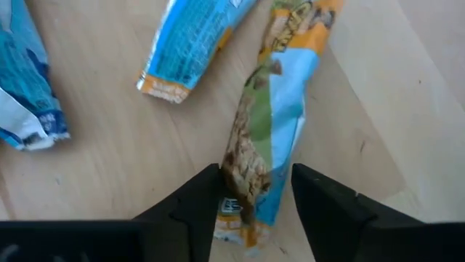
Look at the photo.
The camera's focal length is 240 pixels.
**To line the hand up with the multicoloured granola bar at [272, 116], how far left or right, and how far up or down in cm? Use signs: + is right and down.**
0.4, -3.0

